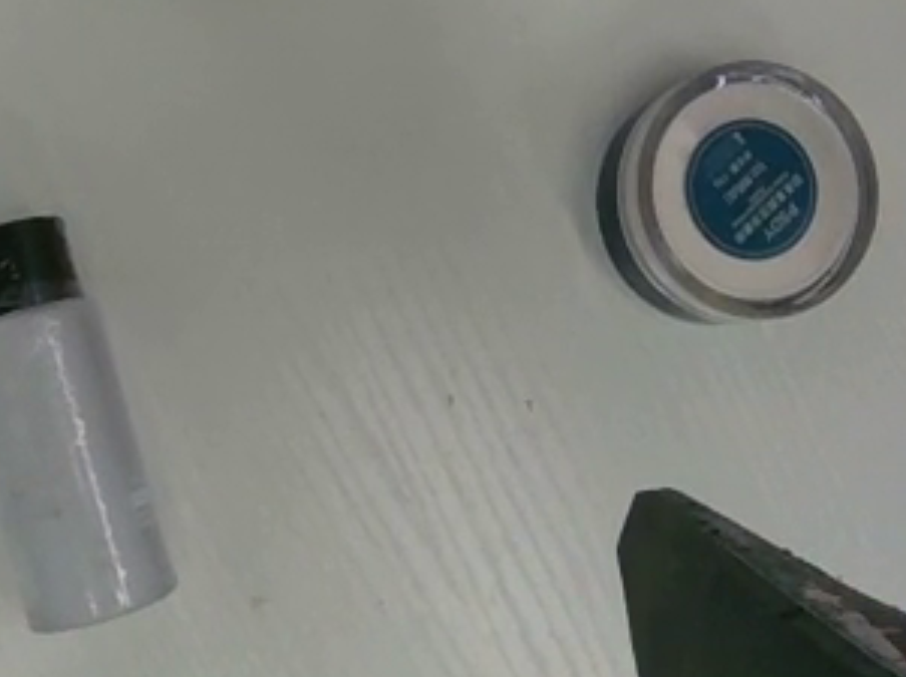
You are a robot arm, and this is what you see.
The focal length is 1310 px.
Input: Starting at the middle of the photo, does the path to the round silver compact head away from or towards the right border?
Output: towards
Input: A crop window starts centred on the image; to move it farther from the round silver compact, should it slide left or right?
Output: left
